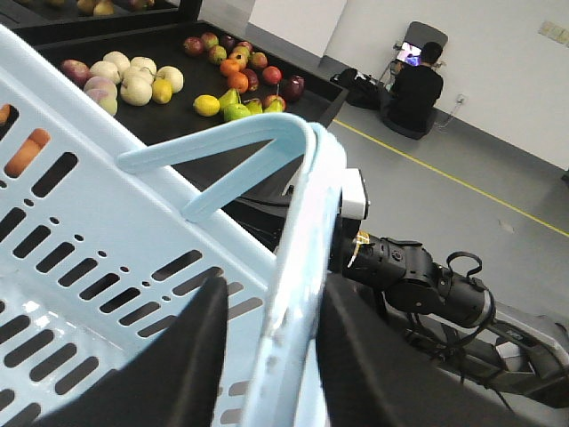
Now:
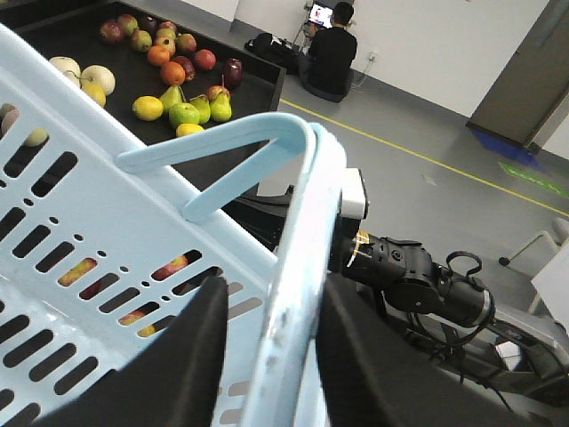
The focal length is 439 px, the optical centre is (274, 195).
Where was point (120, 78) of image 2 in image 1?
[191, 82]
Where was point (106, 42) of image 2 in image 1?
[188, 53]
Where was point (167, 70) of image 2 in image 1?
[232, 79]
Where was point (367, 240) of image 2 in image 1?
moved
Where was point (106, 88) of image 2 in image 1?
[174, 86]
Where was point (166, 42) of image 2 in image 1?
[238, 57]
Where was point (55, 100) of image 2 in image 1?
moved
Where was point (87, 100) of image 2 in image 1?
moved
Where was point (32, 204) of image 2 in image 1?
moved
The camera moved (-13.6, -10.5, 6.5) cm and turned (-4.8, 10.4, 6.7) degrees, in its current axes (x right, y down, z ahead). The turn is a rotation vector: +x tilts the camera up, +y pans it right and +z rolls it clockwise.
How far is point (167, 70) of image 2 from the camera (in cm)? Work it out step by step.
In image 1: (232, 79)
Lens distortion: small
Corrected for the turn = (232, 79) rotated by (4.8, -10.4, -6.7) degrees = (130, 44)
Disparity in x = 130 - 167 = -37 px
Pixels from centre = 130 - 274 = -144 px
Depth = (focal length * move right - pixels from centre * move ahead) / disparity = (439 * (-13.6) - (-144) * 6.5) / (-37) = (-5970.4 - (-936)) / (-37) = -5034.4 / (-37) = 136.1 cm
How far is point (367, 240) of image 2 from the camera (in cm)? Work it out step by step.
In image 1: it moved, so can't triangulate
Estimated depth: about 49.0 cm
